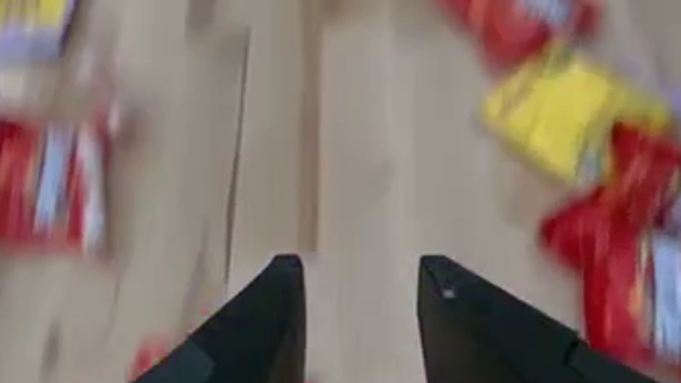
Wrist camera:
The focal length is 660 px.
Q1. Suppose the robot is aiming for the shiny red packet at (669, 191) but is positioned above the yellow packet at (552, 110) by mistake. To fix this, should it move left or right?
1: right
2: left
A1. 1

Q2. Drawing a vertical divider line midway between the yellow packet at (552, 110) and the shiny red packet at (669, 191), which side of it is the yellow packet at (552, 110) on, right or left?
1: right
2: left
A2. 2

